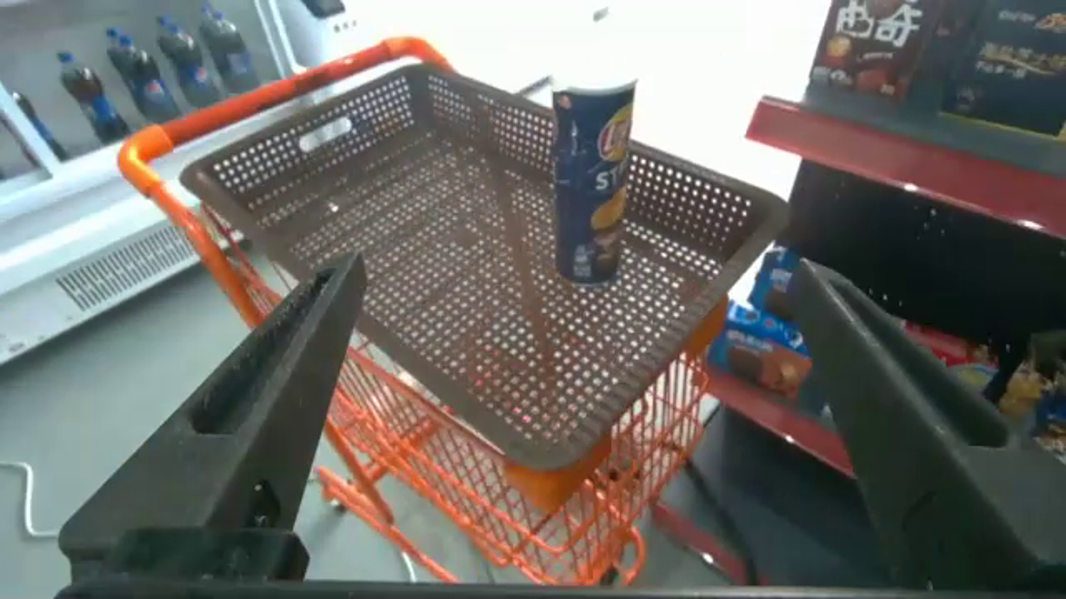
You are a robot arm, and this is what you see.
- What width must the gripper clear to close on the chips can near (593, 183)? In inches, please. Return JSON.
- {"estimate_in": 2.4}
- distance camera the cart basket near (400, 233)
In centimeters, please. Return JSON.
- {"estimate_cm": 62.0}
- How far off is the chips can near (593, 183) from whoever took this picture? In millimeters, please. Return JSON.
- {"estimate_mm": 461}
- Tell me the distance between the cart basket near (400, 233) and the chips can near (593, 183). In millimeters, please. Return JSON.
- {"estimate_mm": 255}
